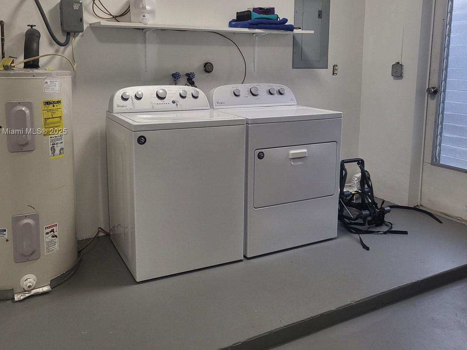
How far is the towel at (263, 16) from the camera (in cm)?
337.3
